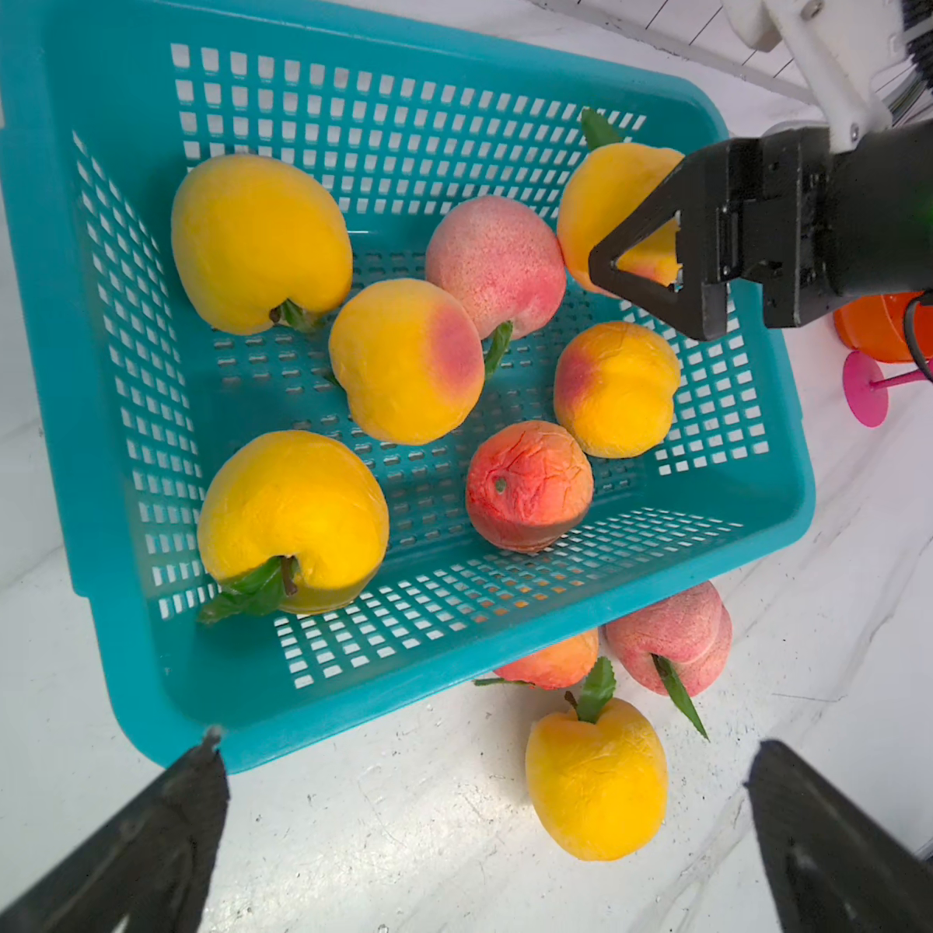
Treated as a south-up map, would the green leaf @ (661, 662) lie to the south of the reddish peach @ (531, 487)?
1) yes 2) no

2

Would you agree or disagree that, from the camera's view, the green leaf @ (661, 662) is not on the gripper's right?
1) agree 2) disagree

2

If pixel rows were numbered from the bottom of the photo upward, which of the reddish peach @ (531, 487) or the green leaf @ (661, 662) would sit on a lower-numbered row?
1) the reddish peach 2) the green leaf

2

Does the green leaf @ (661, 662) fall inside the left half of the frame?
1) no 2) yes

1

